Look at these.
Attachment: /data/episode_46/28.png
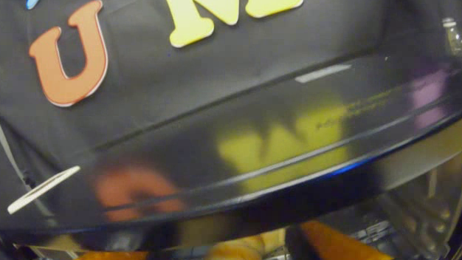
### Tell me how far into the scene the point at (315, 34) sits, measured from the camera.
roughly 50.5 centimeters

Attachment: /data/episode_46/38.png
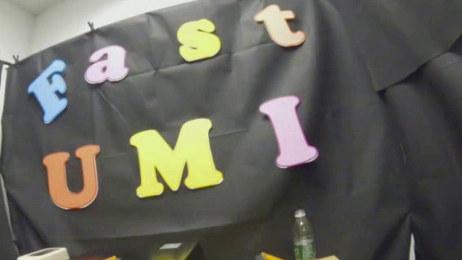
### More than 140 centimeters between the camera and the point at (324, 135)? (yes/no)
no

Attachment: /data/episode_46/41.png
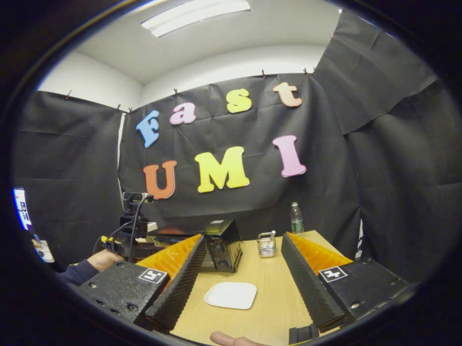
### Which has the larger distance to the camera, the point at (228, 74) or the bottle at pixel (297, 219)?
the point at (228, 74)

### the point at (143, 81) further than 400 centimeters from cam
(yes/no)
no

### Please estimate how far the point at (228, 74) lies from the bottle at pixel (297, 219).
roughly 187.3 centimeters

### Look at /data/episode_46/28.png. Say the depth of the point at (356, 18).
roughly 48.4 centimeters

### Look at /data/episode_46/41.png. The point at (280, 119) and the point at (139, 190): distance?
roughly 122.8 centimeters

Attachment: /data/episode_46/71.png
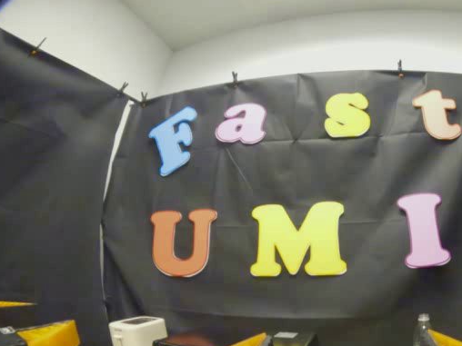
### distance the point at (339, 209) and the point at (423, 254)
roughly 36.1 centimeters

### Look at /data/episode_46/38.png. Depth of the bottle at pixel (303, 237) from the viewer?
roughly 69.8 centimeters

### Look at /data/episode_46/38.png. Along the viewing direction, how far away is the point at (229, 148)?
roughly 102.3 centimeters

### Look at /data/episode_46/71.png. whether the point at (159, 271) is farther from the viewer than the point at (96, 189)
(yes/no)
no

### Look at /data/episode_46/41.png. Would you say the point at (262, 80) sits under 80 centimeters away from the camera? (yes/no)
no

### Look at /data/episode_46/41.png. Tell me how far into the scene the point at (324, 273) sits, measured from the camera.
roughly 6.0 centimeters

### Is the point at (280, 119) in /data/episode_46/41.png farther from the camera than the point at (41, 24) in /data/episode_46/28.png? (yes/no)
yes

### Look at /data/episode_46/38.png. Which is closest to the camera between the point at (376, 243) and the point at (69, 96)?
the point at (376, 243)

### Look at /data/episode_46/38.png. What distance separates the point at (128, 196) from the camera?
roughly 96.1 centimeters

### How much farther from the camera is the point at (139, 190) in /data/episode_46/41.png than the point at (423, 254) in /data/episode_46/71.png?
29.4 centimeters

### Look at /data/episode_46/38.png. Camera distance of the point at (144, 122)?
roughly 108.3 centimeters

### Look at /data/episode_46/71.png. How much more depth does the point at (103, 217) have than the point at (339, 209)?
roughly 34.3 centimeters

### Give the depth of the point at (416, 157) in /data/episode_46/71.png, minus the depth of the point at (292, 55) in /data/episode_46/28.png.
45.4 centimeters

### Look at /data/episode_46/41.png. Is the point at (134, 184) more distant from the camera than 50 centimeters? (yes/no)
yes

